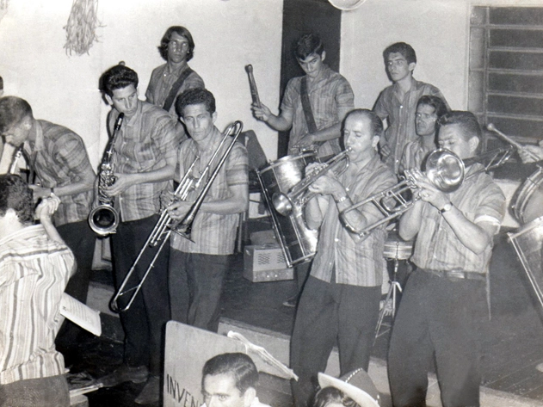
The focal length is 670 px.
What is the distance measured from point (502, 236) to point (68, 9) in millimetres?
4576

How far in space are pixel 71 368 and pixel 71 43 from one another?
296 cm

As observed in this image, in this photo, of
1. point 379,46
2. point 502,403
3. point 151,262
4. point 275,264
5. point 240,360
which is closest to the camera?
point 240,360

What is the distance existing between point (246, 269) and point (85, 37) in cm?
260

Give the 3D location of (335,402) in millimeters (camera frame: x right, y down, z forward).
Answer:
(228, 711, 2404)

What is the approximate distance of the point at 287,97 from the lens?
5409 millimetres

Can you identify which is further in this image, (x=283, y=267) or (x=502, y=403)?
(x=283, y=267)

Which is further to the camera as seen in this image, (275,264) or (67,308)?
(275,264)

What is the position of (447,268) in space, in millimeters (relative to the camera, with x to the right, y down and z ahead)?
(846, 311, 3235)

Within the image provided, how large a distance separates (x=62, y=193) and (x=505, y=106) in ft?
15.0

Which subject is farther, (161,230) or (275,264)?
(275,264)

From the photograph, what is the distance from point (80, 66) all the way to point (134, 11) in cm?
79

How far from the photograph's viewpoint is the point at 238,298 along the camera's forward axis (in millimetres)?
5530

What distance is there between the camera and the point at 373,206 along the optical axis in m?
3.50

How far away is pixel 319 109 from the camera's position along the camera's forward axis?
521cm

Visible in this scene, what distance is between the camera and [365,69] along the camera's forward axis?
803 centimetres

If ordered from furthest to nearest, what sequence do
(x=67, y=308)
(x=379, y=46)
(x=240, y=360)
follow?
(x=379, y=46)
(x=67, y=308)
(x=240, y=360)

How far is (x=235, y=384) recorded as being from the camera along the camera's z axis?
2603 millimetres

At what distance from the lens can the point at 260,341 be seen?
4720mm

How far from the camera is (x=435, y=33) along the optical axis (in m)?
7.15

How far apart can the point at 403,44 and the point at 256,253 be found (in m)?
2.19

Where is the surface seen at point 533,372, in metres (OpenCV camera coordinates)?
(1.59, 1.03, 4.08)

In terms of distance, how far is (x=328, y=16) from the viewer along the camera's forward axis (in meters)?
8.09
